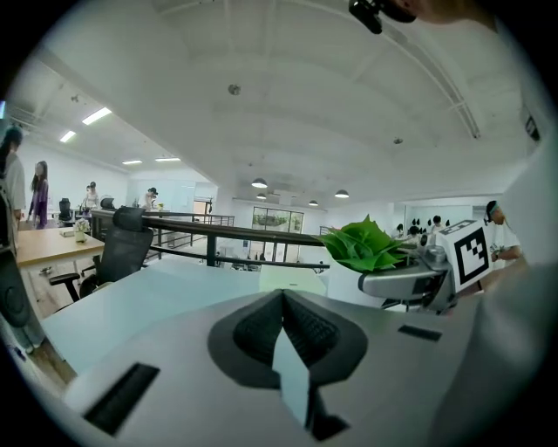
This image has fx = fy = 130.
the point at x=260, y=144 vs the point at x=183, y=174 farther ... point at x=183, y=174
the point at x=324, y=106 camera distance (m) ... 2.2
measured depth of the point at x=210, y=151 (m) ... 3.3
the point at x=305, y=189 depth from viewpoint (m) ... 7.3
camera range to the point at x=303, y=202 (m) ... 7.5
